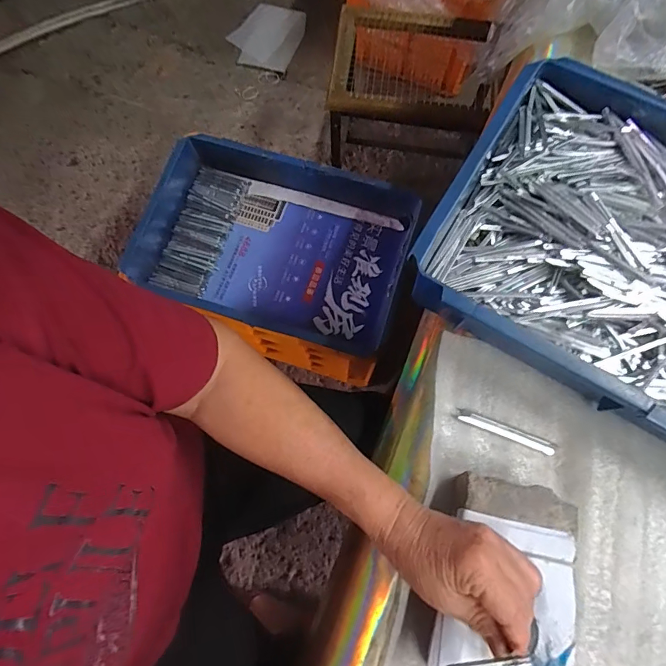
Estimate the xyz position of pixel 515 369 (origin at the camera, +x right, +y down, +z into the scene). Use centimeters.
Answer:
(17.4, 3.4, 40.2)

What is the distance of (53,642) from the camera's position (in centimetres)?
20.7

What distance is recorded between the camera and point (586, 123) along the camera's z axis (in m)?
0.414

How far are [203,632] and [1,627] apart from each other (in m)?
0.294

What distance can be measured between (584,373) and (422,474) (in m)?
0.160

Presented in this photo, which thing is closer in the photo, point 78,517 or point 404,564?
point 78,517

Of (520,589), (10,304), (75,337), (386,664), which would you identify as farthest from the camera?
(386,664)

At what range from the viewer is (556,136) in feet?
1.347

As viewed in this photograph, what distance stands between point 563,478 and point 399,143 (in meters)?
0.866

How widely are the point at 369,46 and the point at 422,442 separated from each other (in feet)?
3.069

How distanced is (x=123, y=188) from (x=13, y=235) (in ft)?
3.091

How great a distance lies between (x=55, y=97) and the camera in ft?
3.297

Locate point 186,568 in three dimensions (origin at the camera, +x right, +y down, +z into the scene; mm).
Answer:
(-122, 196, 351)

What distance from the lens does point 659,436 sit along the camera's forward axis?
0.382 meters

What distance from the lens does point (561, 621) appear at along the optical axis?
0.314 metres

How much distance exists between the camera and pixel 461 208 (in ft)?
1.346

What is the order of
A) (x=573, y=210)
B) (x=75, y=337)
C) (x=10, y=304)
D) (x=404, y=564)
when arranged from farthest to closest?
(x=573, y=210) > (x=404, y=564) > (x=75, y=337) > (x=10, y=304)

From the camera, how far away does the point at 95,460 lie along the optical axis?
215 mm

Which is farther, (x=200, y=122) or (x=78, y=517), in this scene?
(x=200, y=122)

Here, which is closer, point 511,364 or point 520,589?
point 520,589

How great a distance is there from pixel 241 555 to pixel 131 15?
1.276 metres

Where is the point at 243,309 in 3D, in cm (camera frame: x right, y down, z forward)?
(-14.6, -3.9, 69.2)

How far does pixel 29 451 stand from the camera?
0.181 metres
